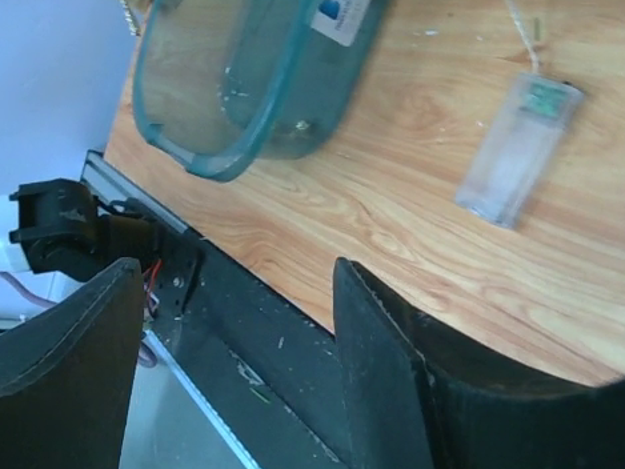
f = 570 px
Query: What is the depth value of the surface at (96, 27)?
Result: 776 millimetres
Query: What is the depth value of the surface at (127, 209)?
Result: 651 millimetres
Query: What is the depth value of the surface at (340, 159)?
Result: 425 millimetres
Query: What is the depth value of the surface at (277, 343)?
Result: 445 millimetres
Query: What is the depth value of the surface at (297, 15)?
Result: 345 millimetres
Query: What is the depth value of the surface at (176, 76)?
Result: 553 millimetres
